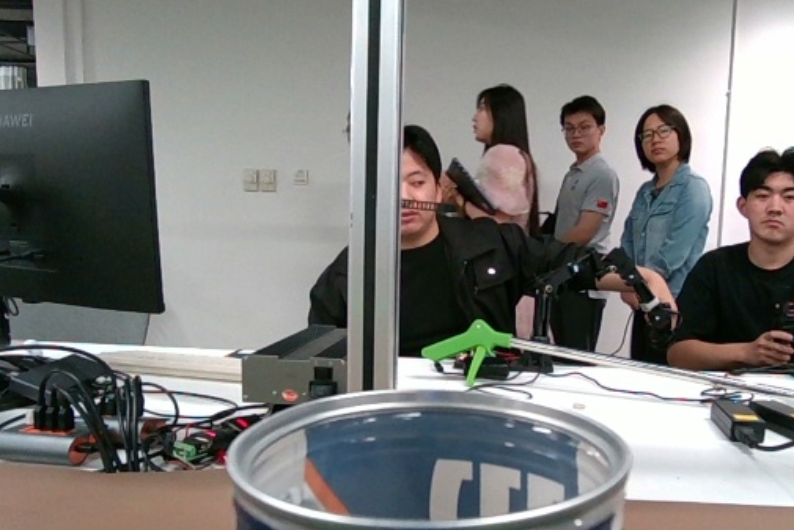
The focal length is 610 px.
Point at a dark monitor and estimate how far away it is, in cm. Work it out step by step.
Location: (68, 194)
Edges: (55, 87), (69, 303)
Size in pixels = sqrt((69 - 55)**2 + (303 - 87)**2) = 216 px
True size ~ 30.3 cm
Distance = focal length * true size / size in pixels = 610 * 30.3 / 216 = 85.6 cm
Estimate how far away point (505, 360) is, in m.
1.16
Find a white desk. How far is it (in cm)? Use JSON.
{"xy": [664, 445], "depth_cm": 79.0}
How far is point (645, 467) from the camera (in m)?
0.71
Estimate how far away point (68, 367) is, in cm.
92.3
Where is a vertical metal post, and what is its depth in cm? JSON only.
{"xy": [378, 147], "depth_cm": 52.1}
